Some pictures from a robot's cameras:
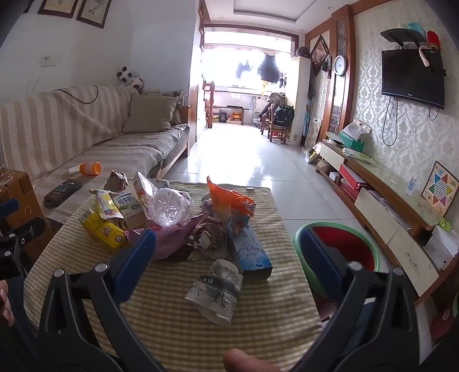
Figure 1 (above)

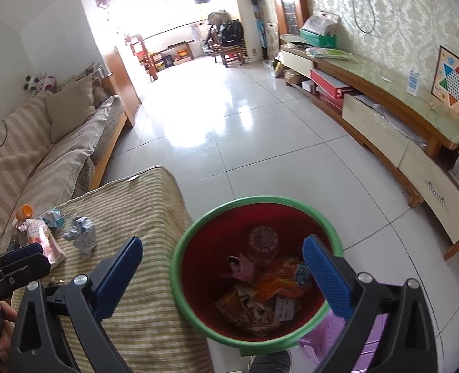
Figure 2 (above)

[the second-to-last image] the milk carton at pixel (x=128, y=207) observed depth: 1 ft
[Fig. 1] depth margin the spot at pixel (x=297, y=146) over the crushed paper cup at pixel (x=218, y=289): 9 ft
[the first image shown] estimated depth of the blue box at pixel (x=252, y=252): 1 ft
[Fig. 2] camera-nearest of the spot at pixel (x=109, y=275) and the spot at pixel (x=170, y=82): The spot at pixel (x=109, y=275)
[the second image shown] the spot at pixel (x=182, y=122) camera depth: 5 ft
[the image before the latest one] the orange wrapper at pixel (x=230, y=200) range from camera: 1 ft
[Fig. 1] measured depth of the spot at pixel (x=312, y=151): 7 ft
